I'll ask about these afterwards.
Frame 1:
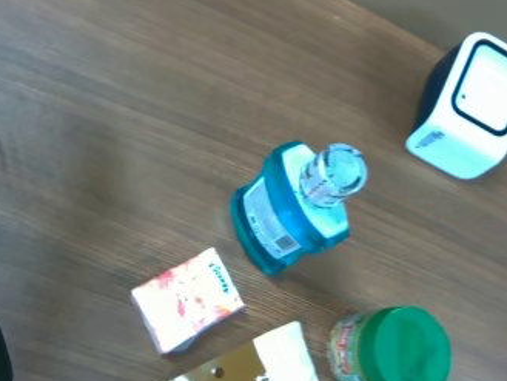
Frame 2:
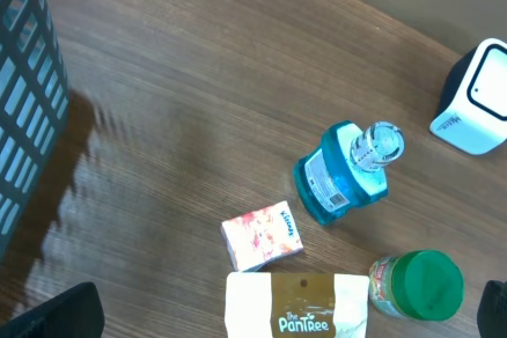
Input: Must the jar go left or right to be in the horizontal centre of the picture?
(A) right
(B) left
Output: B
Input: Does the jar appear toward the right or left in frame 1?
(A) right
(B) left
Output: A
